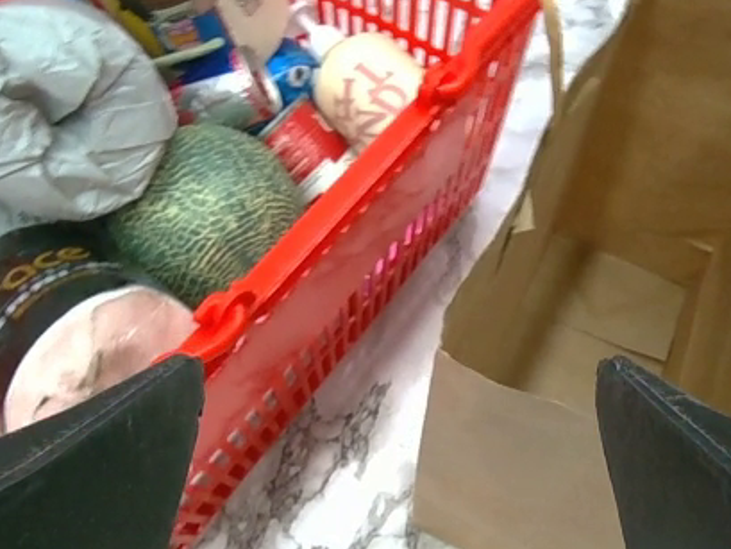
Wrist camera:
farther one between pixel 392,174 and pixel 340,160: pixel 340,160
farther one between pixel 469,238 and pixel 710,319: pixel 469,238
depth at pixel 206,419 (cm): 34.6
